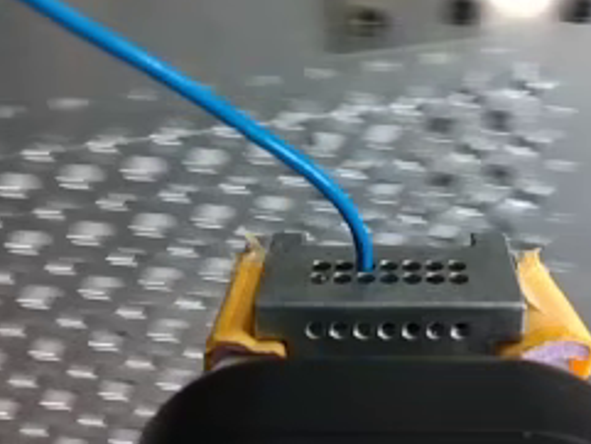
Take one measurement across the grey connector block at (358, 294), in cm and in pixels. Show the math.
Real size ≈ 3.9 cm
Opposite edges: (258, 294), (521, 294)
Size in pixels = 521 - 258 = 263 px
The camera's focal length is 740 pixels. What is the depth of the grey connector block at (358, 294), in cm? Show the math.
Depth = focal length × real size / size in pixels = 740 × 3.9 / 263 = 11.0 cm
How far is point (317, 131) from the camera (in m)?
0.25
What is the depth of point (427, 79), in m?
0.25
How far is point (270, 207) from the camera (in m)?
0.26
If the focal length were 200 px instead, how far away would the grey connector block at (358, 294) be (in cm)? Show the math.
Depth = focal length × real size / size in pixels = 200 × 3.9 / 263 = 3.0 cm
